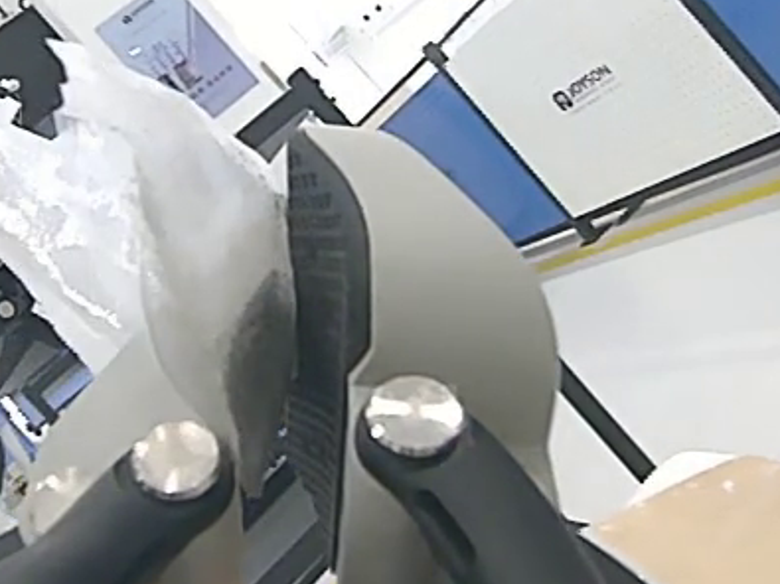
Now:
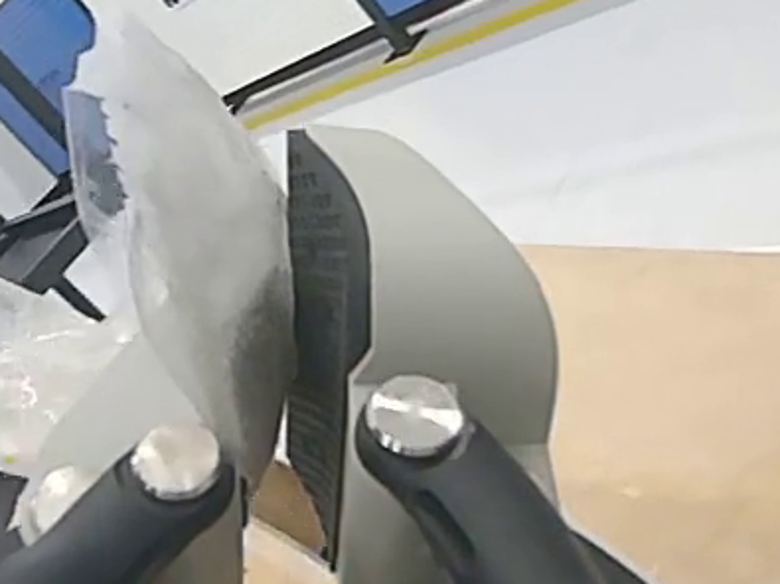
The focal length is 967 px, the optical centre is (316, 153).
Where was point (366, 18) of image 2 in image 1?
out of view
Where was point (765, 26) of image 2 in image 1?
out of view
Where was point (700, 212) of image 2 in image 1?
out of view
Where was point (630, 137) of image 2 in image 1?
out of view
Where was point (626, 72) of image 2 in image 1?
out of view
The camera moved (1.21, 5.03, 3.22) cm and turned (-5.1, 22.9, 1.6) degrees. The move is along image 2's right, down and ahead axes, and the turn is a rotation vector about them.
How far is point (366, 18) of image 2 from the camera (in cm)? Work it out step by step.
In image 1: out of view, so can't triangulate
Depth by eye ≈ 314.2 cm
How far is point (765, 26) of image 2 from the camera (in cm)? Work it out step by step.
In image 1: out of view, so can't triangulate
Depth by eye ≈ 186.2 cm
